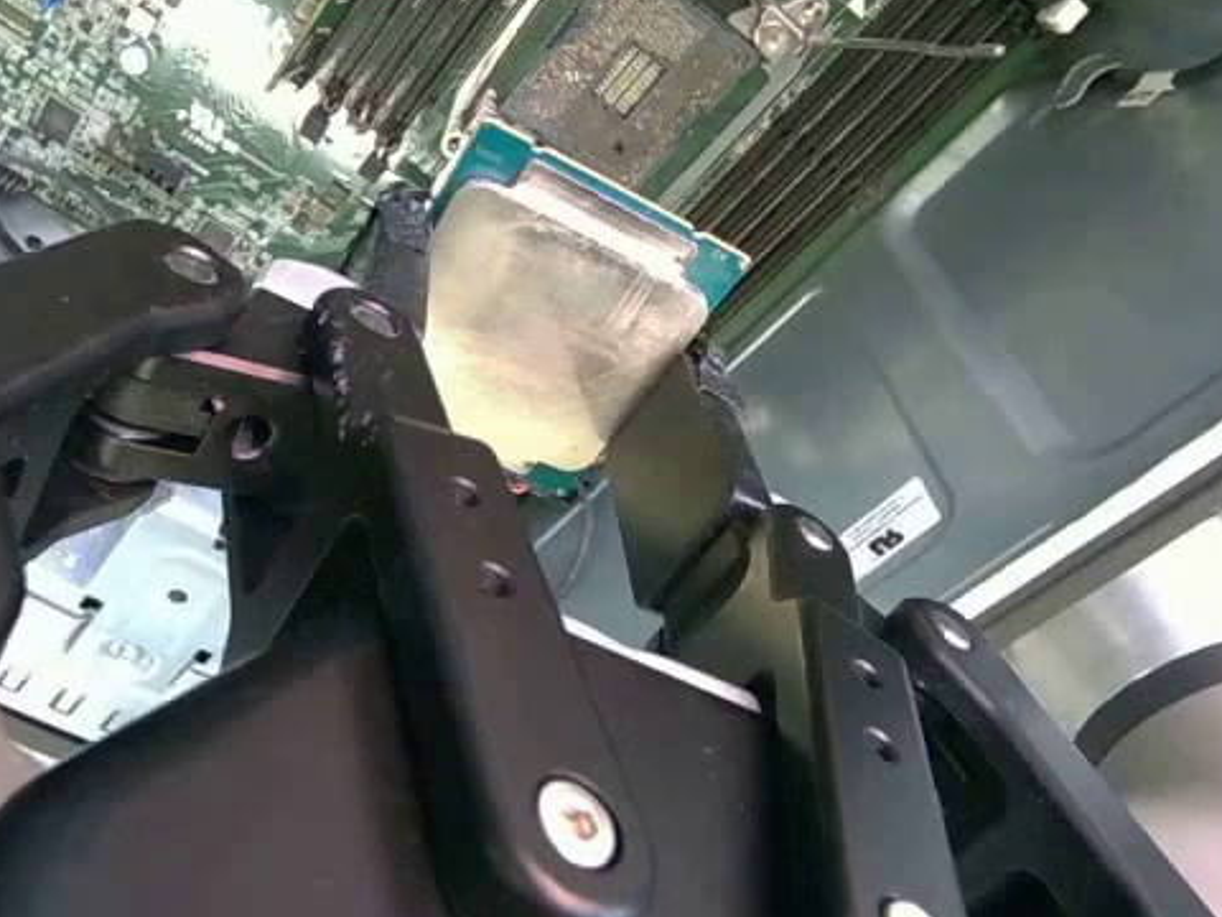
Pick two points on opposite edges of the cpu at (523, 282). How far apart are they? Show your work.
Physical size ≈ 4.0 cm
Opposite edges: (435, 215), (653, 383)
Size in pixels = √((653 − 435)² + (383 − 215)²) = 275 px
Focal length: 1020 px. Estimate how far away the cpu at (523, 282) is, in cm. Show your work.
Depth = focal length × physical size / size in pixels = 1020 × 4.0 / 275 = 14.8 cm
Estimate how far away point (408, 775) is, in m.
0.068
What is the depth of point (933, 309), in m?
0.280
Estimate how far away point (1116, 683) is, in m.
0.348
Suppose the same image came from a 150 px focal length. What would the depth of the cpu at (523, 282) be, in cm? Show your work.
Depth = focal length × physical size / size in pixels = 150 × 4.0 / 275 = 2.2 cm
